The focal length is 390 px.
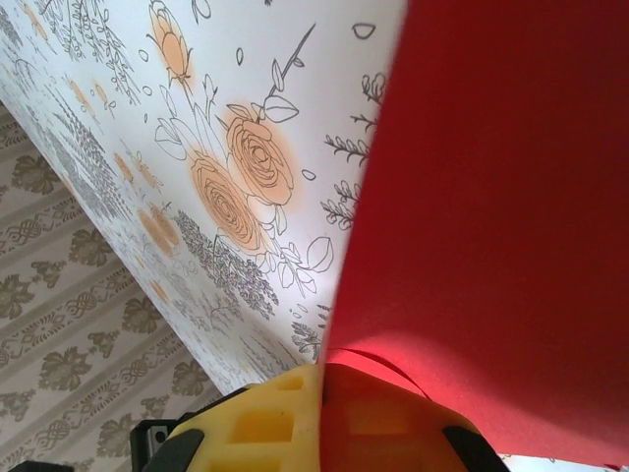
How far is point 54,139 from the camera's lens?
0.363m

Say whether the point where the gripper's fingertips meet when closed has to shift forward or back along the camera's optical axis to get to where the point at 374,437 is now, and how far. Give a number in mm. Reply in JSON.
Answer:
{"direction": "back", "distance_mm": 33}

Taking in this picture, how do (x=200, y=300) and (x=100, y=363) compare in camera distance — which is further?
(x=100, y=363)

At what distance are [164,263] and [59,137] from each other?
6.09 inches

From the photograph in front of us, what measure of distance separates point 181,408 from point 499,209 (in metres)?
0.734

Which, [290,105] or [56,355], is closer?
[290,105]

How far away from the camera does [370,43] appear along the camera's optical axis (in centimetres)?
5.9

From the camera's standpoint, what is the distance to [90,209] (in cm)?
48.5

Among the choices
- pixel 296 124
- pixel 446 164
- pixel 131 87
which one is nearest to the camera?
pixel 446 164

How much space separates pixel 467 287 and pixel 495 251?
0.039 ft

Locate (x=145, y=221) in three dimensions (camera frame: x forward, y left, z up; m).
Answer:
(0.265, 0.119, 0.010)

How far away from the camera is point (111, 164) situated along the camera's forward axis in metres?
0.243

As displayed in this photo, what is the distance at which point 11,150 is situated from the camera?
0.593 meters

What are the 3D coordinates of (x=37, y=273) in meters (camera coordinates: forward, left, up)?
(0.590, 0.435, -0.059)

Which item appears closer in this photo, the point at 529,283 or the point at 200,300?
the point at 529,283

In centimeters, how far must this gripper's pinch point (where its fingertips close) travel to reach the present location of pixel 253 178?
5.9

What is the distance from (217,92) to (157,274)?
0.310 meters

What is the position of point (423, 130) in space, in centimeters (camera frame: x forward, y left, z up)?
(6.2, -1.7, 1.7)

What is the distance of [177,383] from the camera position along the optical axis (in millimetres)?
673

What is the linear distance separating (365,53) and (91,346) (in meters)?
0.699

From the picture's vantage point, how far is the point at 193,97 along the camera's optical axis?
11.1 centimetres

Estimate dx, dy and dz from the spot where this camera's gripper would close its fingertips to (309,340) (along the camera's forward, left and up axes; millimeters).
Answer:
(65, 5, -8)

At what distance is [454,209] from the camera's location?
6.7 cm

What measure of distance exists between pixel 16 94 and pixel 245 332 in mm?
352

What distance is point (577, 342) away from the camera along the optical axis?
6.5 cm

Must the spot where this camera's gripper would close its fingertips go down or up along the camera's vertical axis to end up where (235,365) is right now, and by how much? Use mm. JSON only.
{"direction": "down", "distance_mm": 80}

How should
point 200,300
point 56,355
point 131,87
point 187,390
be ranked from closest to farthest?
point 131,87, point 200,300, point 56,355, point 187,390
